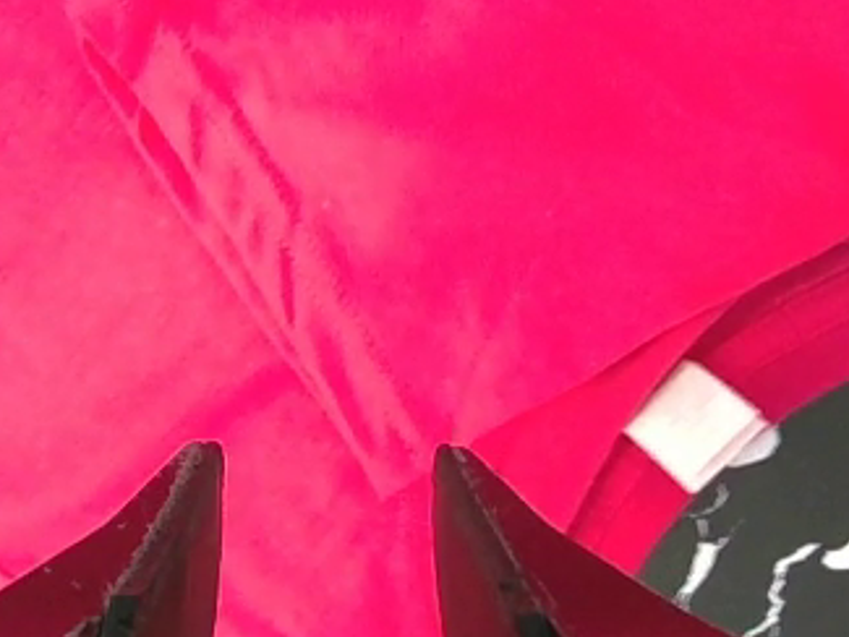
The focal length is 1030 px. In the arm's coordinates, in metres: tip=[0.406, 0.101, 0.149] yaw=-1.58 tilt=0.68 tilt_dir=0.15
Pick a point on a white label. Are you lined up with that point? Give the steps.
White label: at (696, 426)
Going straight down, the gripper lands at: (391, 306)
Offset right in the picture ~ 0.078 m
Offset up in the picture ~ -0.027 m
Picture right, in the arm's axes = (cos(yaw), sin(yaw)) = (cos(-1.58), sin(-1.58)) = (-0.009, -1.000)
Picture up, in the arm's axes = (-sin(yaw), cos(yaw)) = (1.000, -0.009)
Move = offset right * picture right + offset up * picture up = 0.078 * (-0.009, -1.000) + (-0.027) * (1.000, -0.009) = (-0.028, -0.078) m
Target = tip + move = (0.406, 0.101) + (-0.028, -0.078) = (0.378, 0.023) m
Distance to move = sqrt((-0.028)**2 + (-0.078)**2) = 0.083 m
Lined up (within 0.02 m)? 0.083 >= 0.02, so no
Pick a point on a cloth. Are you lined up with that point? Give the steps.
Cloth: at (22, 95)
Going straight down, the gripper lands at: (391, 306)
Offset right in the picture ~ -0.105 m
Offset up in the picture ~ 0.058 m
Picture right, in the arm's axes = (cos(yaw), sin(yaw)) = (cos(-1.58), sin(-1.58)) = (-0.009, -1.000)
Picture up, in the arm's axes = (-sin(yaw), cos(yaw)) = (1.000, -0.009)
Move = offset right * picture right + offset up * picture up = -0.105 * (-0.009, -1.000) + 0.058 * (1.000, -0.009) = (0.059, 0.104) m
Target = tip + move = (0.406, 0.101) + (0.059, 0.104) = (0.465, 0.205) m
Distance to move = sqrt(0.059**2 + 0.104**2) = 0.120 m
Lined up (within 0.02 m)? 0.120 >= 0.02, so no
